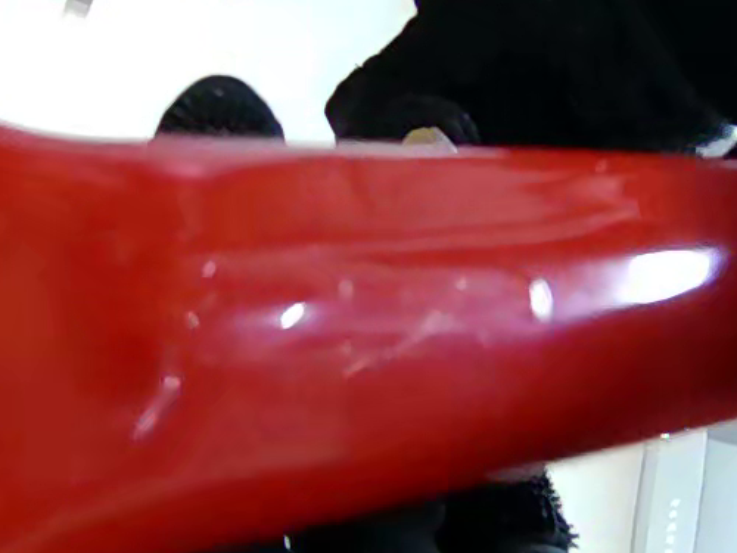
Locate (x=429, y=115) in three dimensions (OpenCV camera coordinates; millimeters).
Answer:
(16, -42, 212)

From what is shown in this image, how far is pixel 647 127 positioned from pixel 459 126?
1.84 inches

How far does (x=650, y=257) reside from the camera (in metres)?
0.079

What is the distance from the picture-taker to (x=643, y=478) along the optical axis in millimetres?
784

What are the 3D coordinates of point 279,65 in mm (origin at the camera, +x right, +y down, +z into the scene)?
(-82, -194, 748)

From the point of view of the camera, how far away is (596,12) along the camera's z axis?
0.180 metres

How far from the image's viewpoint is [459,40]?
0.665 ft

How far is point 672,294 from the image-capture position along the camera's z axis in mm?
79

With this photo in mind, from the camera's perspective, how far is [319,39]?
30.32 inches

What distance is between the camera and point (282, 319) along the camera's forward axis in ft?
0.210

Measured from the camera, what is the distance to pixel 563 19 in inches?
7.30

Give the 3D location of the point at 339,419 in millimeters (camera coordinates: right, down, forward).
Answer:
(-2, 12, 67)

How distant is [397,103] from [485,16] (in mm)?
35

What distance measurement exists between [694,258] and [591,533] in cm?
73.5

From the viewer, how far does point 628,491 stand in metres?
0.776
